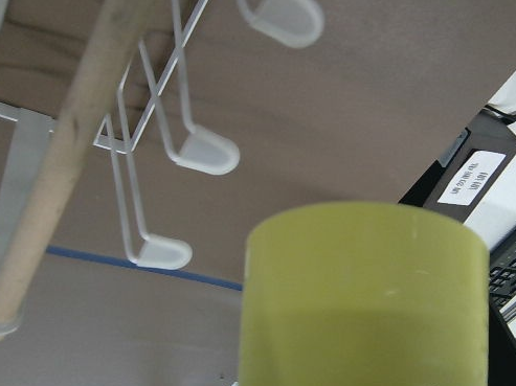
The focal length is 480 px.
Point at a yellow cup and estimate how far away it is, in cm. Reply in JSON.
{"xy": [364, 319], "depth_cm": 10.4}
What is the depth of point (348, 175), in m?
0.427
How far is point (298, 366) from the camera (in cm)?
10.5
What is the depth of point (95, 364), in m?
0.530
